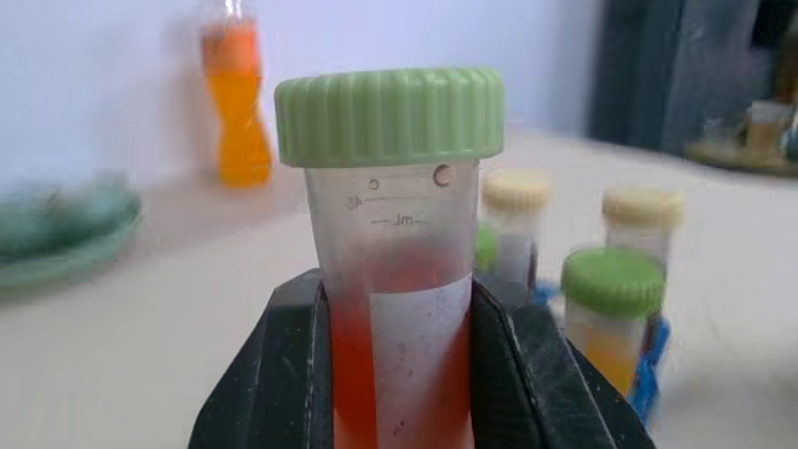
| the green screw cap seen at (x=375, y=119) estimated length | 32mm |
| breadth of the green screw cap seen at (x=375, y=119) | 12mm |
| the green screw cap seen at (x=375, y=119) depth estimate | 73mm |
